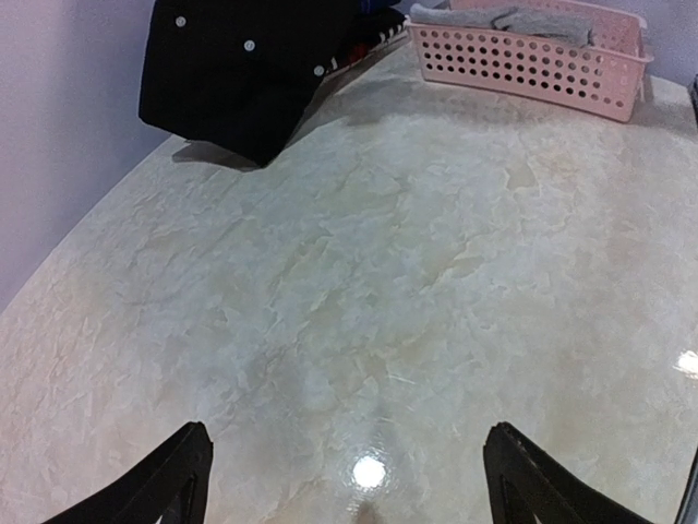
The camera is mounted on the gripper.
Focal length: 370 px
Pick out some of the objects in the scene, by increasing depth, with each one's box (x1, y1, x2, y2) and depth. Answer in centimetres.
gray cloth: [410, 4, 593, 47]; 26.6 cm
pink plastic basket: [409, 0, 652, 122]; 29.2 cm
black fabric bag: [140, 0, 359, 166]; 36.4 cm

